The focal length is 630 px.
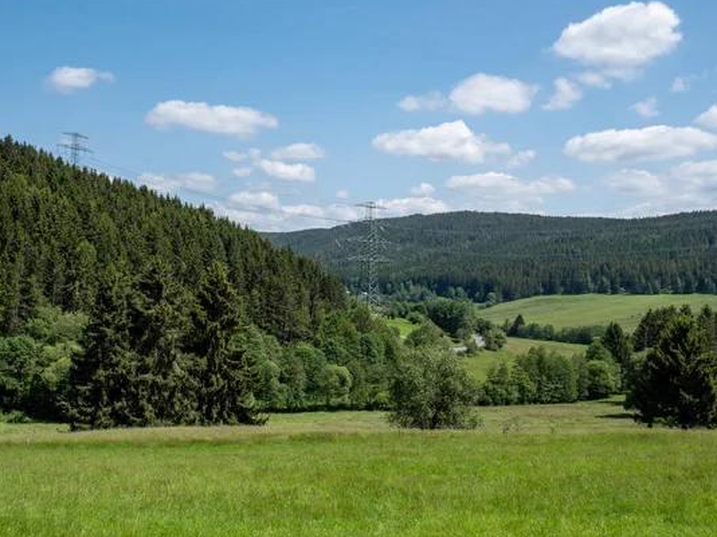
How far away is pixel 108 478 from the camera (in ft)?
65.4

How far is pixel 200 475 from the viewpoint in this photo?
20.7 m

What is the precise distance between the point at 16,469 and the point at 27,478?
12.3 ft

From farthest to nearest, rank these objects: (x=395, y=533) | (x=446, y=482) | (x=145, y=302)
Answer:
(x=145, y=302)
(x=446, y=482)
(x=395, y=533)

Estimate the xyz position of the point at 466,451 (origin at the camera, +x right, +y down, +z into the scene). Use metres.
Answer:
(4.54, 7.70, 26.43)

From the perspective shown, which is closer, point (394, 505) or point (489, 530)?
point (489, 530)

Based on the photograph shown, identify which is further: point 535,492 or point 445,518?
point 535,492

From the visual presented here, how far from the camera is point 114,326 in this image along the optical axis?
167 feet

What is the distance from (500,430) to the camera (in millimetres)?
39074

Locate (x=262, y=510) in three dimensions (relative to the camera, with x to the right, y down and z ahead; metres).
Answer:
(-2.33, 5.90, 15.45)

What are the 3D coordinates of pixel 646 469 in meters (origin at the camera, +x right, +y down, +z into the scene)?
(9.50, 6.63, 20.65)

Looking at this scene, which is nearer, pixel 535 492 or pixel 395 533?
pixel 395 533

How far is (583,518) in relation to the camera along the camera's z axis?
14.1 m

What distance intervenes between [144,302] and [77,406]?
1007cm

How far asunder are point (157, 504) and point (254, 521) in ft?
10.7

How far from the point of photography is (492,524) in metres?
13.6

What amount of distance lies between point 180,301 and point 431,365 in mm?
20913

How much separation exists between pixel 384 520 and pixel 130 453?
63.3 ft

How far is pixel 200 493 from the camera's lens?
687 inches

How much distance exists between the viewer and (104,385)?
50.6 meters

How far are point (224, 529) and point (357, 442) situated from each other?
1970cm

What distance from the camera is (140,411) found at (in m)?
51.1

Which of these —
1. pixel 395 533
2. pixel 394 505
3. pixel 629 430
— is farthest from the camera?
pixel 629 430
